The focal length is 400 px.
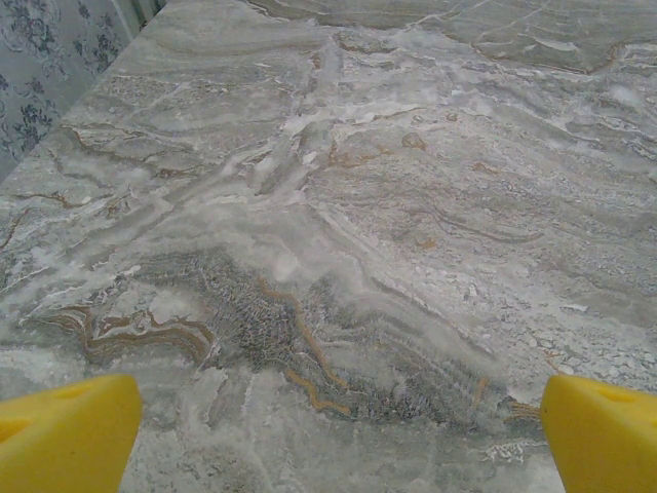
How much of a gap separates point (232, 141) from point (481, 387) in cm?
19.1

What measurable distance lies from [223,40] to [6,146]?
0.181 metres

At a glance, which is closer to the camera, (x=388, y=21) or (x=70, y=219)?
(x=70, y=219)

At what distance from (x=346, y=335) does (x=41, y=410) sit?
0.109 meters

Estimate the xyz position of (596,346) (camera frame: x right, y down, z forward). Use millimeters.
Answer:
(102, 39, 155)

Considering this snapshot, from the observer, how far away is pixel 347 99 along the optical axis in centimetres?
26.4

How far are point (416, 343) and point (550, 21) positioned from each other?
29.8 cm

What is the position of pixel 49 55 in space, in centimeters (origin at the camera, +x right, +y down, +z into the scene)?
(-23.0, -15.5, 32.3)

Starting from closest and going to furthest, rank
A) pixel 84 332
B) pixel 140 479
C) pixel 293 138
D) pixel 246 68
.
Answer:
1. pixel 140 479
2. pixel 84 332
3. pixel 293 138
4. pixel 246 68

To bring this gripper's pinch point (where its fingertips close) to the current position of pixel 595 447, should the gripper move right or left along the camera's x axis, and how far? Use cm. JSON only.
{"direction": "right", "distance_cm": 4.8}

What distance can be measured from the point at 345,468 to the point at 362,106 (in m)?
0.207

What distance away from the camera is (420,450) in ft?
0.448

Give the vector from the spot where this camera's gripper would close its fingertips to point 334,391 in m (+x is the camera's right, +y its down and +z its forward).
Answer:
(-0.001, 0.019, 0.057)

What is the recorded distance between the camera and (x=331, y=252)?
18.9 centimetres

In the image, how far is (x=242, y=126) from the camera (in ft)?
0.829

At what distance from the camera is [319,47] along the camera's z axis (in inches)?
12.11

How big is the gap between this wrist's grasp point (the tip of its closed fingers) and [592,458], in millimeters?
51

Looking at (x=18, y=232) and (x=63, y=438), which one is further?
(x=18, y=232)

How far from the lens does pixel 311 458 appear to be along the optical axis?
13.7cm

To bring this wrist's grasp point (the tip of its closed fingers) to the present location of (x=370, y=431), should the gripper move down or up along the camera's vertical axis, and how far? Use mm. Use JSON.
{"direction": "down", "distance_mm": 30}

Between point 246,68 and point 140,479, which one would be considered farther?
point 246,68

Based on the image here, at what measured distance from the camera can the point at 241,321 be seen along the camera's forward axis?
17.0 centimetres

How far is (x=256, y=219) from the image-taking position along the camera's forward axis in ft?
0.672

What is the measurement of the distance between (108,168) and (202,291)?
4.46 inches

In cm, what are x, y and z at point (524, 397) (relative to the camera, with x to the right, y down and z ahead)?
(6.9, 5.5, 14.5)

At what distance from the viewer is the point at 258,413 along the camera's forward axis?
14.7cm

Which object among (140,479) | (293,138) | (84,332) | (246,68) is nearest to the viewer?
(140,479)
